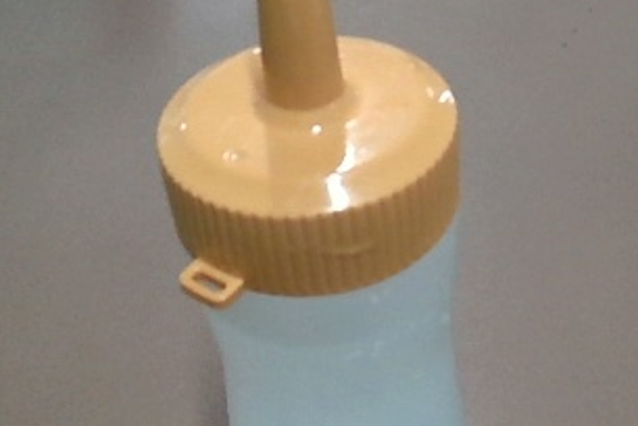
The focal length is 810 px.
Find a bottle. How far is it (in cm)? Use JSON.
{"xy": [309, 153], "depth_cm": 12.9}
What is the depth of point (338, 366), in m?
0.150
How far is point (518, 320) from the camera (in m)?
0.304
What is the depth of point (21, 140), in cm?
39.6
